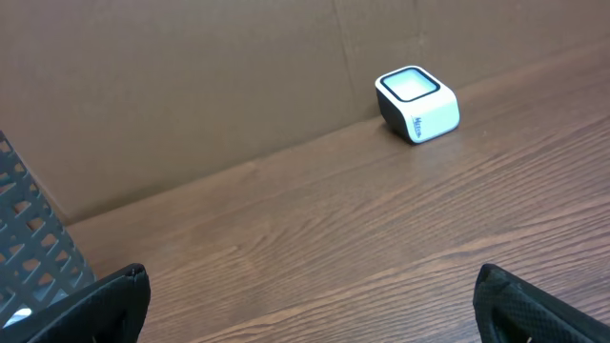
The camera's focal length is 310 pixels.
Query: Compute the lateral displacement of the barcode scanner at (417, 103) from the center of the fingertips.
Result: Right 170 millimetres
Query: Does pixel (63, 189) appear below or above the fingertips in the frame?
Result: Above
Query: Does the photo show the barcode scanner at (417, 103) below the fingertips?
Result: No
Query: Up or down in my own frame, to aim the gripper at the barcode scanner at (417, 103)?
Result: Down
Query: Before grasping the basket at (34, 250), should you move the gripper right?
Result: No
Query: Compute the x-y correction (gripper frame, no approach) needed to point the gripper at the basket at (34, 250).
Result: Left 246 millimetres and down 114 millimetres
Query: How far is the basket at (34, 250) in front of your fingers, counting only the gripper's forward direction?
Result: 148 millimetres
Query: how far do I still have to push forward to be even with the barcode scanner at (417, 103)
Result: 401 millimetres
